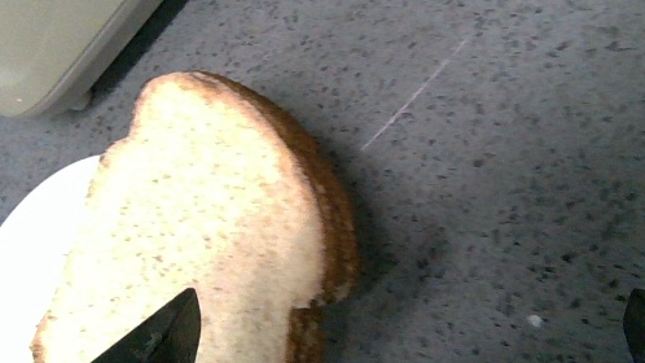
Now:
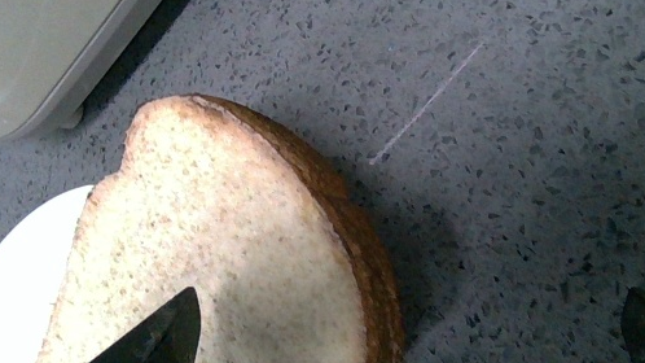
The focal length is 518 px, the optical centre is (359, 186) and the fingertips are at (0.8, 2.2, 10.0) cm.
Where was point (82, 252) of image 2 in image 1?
[93, 208]
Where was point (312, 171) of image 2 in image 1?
[289, 131]
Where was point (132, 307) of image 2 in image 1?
[136, 253]
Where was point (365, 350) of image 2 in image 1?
[324, 264]
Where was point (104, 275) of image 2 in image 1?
[112, 227]
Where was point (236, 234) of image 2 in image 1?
[226, 183]
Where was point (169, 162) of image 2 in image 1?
[171, 128]
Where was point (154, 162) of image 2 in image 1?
[159, 128]
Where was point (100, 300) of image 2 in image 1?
[108, 248]
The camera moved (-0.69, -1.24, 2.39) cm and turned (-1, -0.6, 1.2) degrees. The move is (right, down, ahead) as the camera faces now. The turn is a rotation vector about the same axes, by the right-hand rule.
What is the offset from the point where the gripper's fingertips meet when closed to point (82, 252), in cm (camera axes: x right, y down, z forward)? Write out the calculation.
Match in image 1: (93, 208)
Lens distortion: small
With the camera's turn undone = (93, 208) rotated by (1, 0.6, -1.2) degrees = (100, 204)
Shift in y = 204 - 252 = -48 px
Pixels from centre = 204 - 186 = 18 px
Depth = (focal length * move down - pixels from centre * move ahead) / shift = (518 * (-1.24) - 18 * 2.39) / (-48) = (-642.32 - 43.02) / (-48) = -685.34 / (-48) = 14.3 cm
Right of the camera = (x - centre x) * depth / focal length = (82 - 359) * 14.3 / 518 = -7.6 cm
Down from the camera = (y - centre y) * depth / focal length = (252 - 186) * 14.3 / 518 = 1.8 cm
From the fingertips = (right, down, depth) - fingertips = (-7.6, 1.8, 14.3) - (0.8, 2.2, 10.0) = (-8.4, -0.4, 4.3) cm
Between the fingers? no
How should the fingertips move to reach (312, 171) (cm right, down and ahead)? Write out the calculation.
Match in image 1: (289, 131)
Lens distortion: small
With the camera's turn undone = (289, 131) rotated by (1, 0.6, -1.2) degrees = (293, 123)
Shift in y = 123 - 171 = -48 px
Pixels from centre = 123 - 186 = -63 px
Depth = (focal length * move down - pixels from centre * move ahead) / shift = (518 * (-1.24) - (-63) * 2.39) / (-48) = (-642.32 - (-150.57)) / (-48) = -491.75 / (-48) = 10.2 cm
Right of the camera = (x - centre x) * depth / focal length = (312 - 359) * 10.2 / 518 = -0.9 cm
Down from the camera = (y - centre y) * depth / focal length = (171 - 186) * 10.2 / 518 = -0.3 cm
From the fingertips = (right, down, depth) - fingertips = (-0.9, -0.3, 10.2) - (0.8, 2.2, 10.0) = (-1.7, -2.5, 0.2) cm
Between the fingers? no
